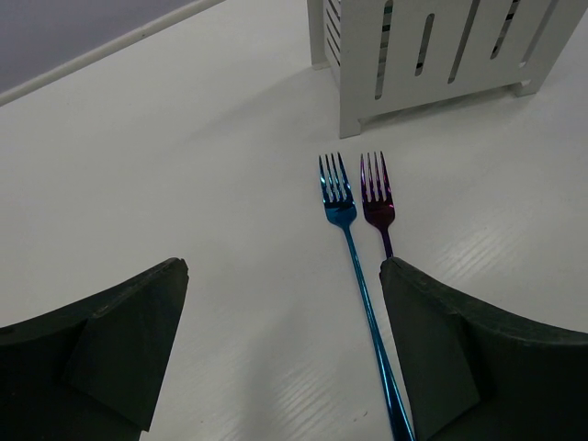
<question>Along the gripper's forward direction, how far do the fingertips have left to the blue fork at (337, 197)?</question>
<answer>11.6 centimetres in the pointing direction.</answer>
<question>How far forward of the tool tip is the purple fork at (378, 210), along the tool axis?</question>
<answer>10.2 centimetres.</answer>
<question>Is the purple fork at (378, 210) further left than the gripper is? Reply YES or NO.</question>
<answer>NO.</answer>
<question>Do we move right or left to line up with the blue fork at (337, 197)?</question>
<answer>Easy: right.</answer>
